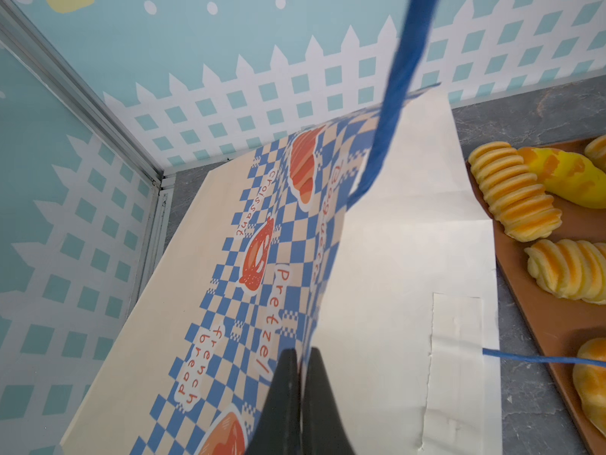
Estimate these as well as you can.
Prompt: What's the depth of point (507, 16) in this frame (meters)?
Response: about 0.402 meters

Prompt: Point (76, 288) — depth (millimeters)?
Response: about 367 millimeters

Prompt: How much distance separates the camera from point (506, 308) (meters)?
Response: about 0.323 meters

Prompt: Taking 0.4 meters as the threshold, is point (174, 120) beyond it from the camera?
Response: yes

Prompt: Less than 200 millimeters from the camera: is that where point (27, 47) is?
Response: no

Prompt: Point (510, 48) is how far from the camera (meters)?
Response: about 0.446 meters

